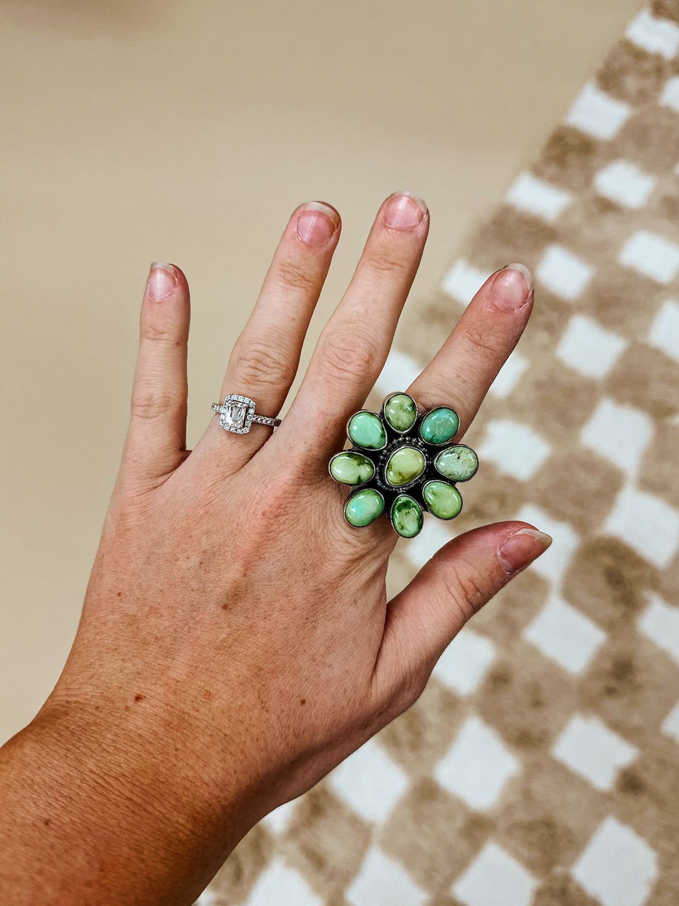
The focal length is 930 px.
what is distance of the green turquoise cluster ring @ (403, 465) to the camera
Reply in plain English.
0.242 metres or so.

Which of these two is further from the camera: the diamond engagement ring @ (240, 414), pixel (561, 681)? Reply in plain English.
Pixel (561, 681) is the more distant one.

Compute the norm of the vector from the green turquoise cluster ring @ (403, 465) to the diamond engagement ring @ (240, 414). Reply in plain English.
About 0.058 metres, straight-line.

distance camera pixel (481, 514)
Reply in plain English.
Approximately 0.389 metres.

